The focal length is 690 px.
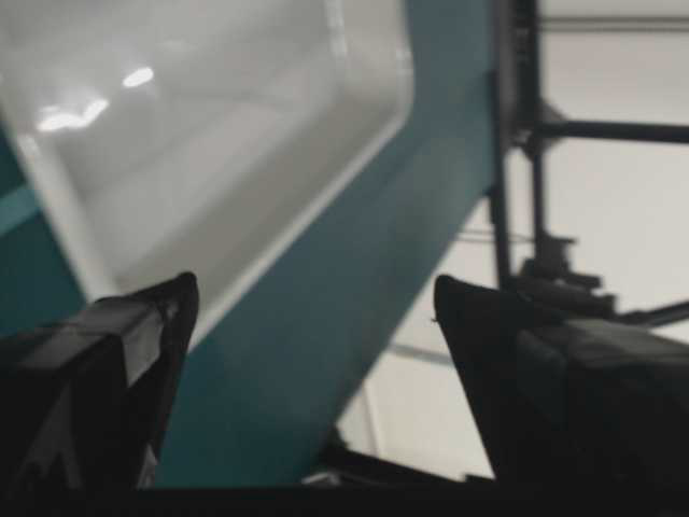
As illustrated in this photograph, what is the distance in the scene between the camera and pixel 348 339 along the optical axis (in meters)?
0.50

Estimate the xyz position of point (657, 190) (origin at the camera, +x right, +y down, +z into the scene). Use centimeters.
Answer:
(59.4, -11.7, 124.6)

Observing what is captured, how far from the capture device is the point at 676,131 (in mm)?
791

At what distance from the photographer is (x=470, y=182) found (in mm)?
690

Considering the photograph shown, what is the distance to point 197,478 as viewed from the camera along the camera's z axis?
36.4 centimetres

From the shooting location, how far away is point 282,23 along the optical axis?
374mm

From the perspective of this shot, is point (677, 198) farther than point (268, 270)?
Yes

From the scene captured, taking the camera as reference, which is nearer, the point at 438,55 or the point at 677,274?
the point at 438,55

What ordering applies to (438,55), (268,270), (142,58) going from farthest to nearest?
(438,55), (268,270), (142,58)

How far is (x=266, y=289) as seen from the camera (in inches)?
15.50

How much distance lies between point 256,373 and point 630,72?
3.374 feet

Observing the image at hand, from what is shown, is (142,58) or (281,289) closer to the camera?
(142,58)

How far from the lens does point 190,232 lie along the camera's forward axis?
329 millimetres

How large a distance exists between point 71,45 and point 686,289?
1.32 metres

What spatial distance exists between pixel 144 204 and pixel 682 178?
45.67 inches

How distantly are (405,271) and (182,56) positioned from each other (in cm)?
31.3

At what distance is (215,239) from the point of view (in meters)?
0.33

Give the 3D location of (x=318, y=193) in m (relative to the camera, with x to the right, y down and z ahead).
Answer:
(-0.007, -0.032, 0.364)

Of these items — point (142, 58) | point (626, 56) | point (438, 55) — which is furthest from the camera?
point (626, 56)

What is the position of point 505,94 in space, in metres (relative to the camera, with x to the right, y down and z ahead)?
(0.185, -0.171, 0.729)

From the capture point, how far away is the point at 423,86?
0.55 m

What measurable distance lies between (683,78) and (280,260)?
99.4 cm

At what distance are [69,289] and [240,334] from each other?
117 millimetres
